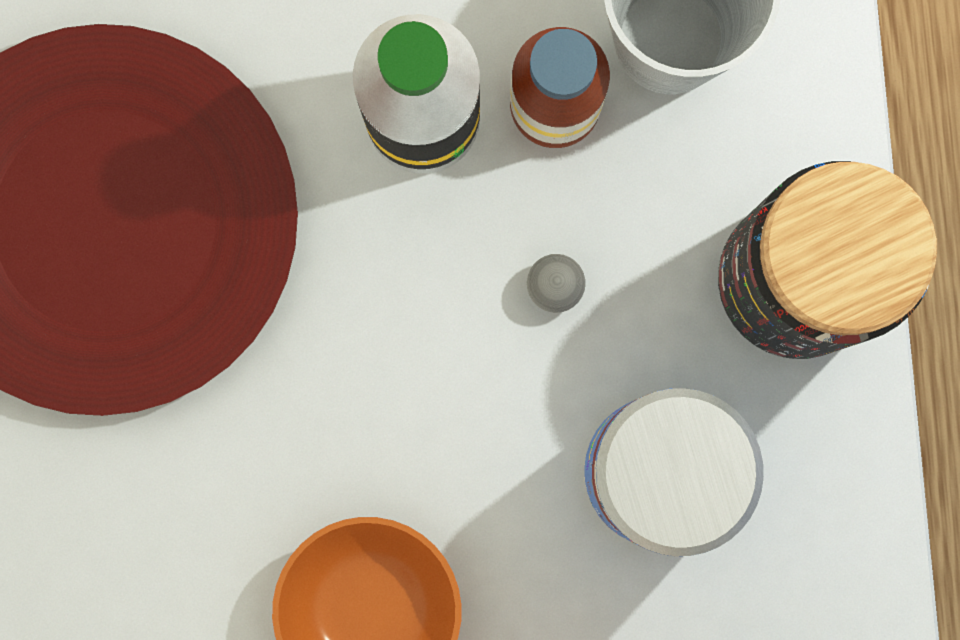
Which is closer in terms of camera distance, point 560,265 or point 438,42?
point 438,42

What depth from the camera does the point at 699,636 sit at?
974 mm

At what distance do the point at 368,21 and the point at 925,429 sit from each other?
971mm

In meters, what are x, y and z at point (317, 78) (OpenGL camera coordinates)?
(-0.082, 0.121, -0.995)

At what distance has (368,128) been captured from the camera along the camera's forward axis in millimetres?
935

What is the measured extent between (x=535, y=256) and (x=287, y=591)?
20.5cm

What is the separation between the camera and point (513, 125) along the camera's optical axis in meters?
0.99

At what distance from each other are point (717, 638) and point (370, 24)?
0.35 meters

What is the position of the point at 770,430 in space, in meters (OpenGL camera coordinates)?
(0.144, -0.055, -0.981)

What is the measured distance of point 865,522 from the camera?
3.209 ft

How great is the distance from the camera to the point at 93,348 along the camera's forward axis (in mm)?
977

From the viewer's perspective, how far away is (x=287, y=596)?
0.95 m

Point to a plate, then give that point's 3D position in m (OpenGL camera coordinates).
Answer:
(133, 219), at (-0.172, 0.050, -0.986)

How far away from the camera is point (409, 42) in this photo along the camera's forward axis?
84.6cm

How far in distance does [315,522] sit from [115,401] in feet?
0.38

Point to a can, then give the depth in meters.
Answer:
(675,472), 0.870 meters

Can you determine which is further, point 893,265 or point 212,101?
point 212,101

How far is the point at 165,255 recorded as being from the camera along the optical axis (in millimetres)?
984

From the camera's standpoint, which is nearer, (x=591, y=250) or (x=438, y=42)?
(x=438, y=42)
